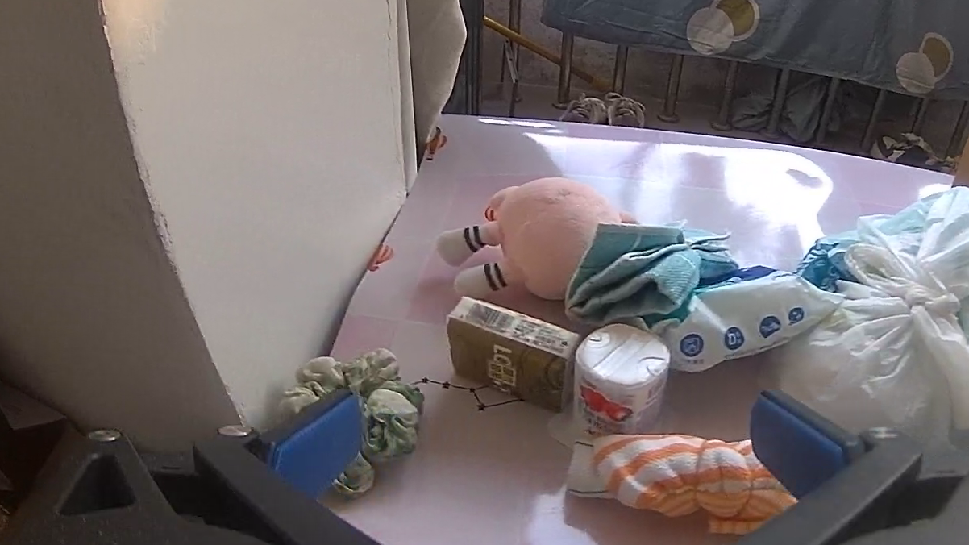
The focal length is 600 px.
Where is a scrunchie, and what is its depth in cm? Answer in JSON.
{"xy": [382, 399], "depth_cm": 30.4}
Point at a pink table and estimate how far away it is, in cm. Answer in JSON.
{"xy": [672, 181], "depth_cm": 55.9}
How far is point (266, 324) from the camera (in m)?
0.304
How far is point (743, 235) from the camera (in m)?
0.500
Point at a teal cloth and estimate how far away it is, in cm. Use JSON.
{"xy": [640, 274], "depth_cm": 33.2}
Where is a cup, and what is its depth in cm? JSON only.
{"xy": [620, 379], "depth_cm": 29.5}
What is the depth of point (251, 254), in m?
0.282
